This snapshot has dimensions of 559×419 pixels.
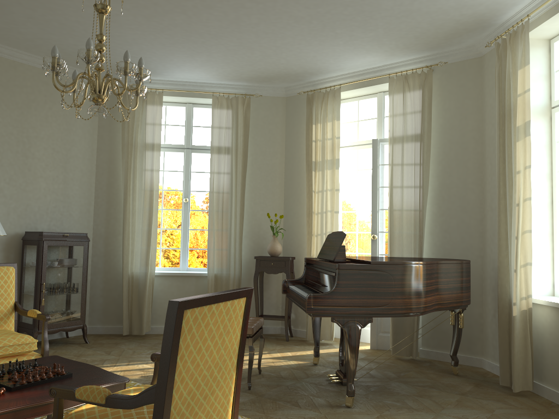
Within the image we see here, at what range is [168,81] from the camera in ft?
22.8

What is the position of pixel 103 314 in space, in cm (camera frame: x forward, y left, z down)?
(672, 244, 146)

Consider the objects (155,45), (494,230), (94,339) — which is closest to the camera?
(494,230)

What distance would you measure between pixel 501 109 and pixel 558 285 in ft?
5.82

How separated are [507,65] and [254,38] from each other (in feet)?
8.71

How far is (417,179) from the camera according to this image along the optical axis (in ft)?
18.8

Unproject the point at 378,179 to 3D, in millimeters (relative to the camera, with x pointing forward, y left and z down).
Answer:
(6247, -1271, -391)

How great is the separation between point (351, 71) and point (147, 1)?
284 cm

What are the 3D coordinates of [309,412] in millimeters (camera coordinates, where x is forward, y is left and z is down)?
(3780, -237, 1583)

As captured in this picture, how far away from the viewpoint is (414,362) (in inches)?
215

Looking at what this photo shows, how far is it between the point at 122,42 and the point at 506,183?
4478 millimetres

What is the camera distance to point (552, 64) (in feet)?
15.7

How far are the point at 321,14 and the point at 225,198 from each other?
296cm

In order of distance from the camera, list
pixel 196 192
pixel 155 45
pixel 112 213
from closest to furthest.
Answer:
pixel 155 45, pixel 112 213, pixel 196 192

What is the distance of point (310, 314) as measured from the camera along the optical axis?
3.92m

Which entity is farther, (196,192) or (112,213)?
(196,192)

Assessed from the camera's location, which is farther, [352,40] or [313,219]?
[313,219]

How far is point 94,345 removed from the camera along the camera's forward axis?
19.6 ft

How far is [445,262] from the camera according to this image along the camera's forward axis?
14.7 feet

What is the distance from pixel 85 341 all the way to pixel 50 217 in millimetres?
1663

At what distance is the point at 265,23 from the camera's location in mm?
5067

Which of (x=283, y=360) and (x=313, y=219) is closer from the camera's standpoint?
(x=283, y=360)

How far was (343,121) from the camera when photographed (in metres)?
6.98
